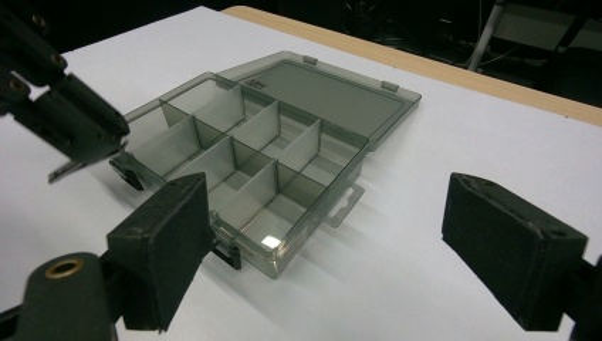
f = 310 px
Input: Of pixel 591,229 and pixel 489,30, which is a longer way from the camera?
Output: The more distant is pixel 489,30.
Input: What's the length of the vector from pixel 489,30 to pixel 496,149, in inches? Round it.
Output: I get 56 inches.
Input: Estimate depth: pixel 188,245. Report lengths in inches. Round it.
Output: It's about 3 inches away.
Input: depth check: pixel 70,188 vs pixel 308,324, which is farther
Output: That's pixel 70,188.
